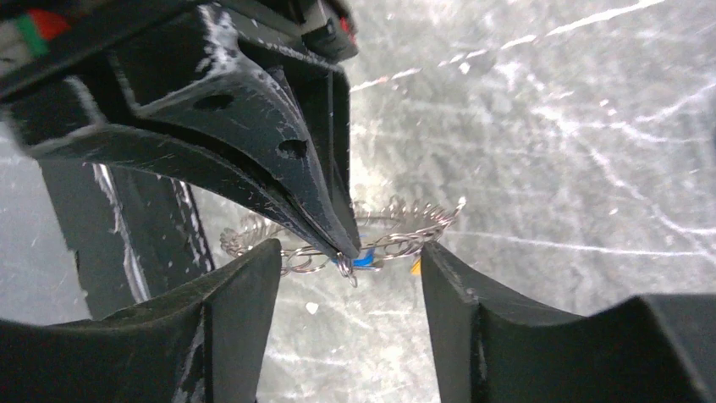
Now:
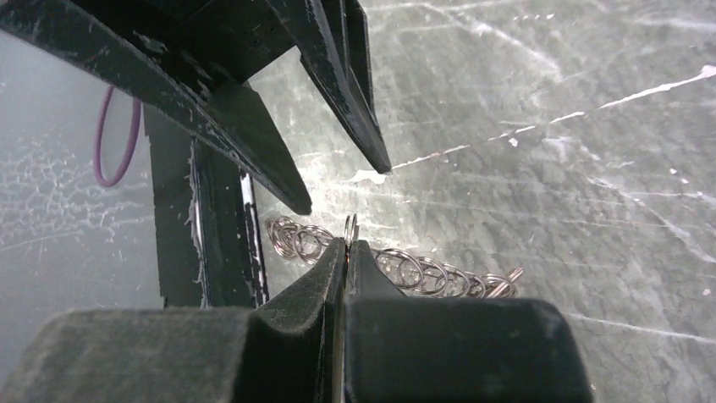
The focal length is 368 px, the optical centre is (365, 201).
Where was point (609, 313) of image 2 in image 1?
[538, 234]
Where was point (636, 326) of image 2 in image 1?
[558, 243]
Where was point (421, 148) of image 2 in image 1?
[368, 71]
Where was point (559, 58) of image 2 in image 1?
out of view
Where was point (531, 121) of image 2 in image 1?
[483, 45]
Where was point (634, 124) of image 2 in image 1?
[577, 53]
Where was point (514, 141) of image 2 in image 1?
[464, 67]
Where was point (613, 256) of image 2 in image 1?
[546, 184]
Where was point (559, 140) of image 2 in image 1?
[508, 67]
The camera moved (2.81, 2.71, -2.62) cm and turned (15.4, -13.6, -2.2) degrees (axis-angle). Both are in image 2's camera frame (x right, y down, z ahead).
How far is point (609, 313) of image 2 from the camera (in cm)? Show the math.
Match in image 1: (538, 234)
Lens distortion: small
With the camera's turn undone = (538, 234) rotated by (-15.4, 13.6, 2.2) degrees = (676, 365)
Parallax in x = 676 - 609 = 67 px
Pixels from centre = 676 - 365 = 311 px
Depth = (focal length * move right - pixels from centre * move ahead) / parallax = (368 * 2.81 - 311 * (-2.62)) / 67 = (1034.08 - (-814.82)) / 67 = 1848.9 / 67 = 27.6 cm
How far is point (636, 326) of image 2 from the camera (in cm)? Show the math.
Match in image 1: (558, 243)
Lens distortion: small
With the camera's turn undone = (558, 243) rotated by (-15.4, 13.6, 2.2) degrees = (708, 380)
Parallax in x = 708 - 636 = 72 px
Pixels from centre = 708 - 365 = 343 px
Depth = (focal length * move right - pixels from centre * move ahead) / parallax = (368 * 2.81 - 343 * (-2.62)) / 72 = (1034.08 - (-898.66)) / 72 = 1932.74 / 72 = 26.8 cm
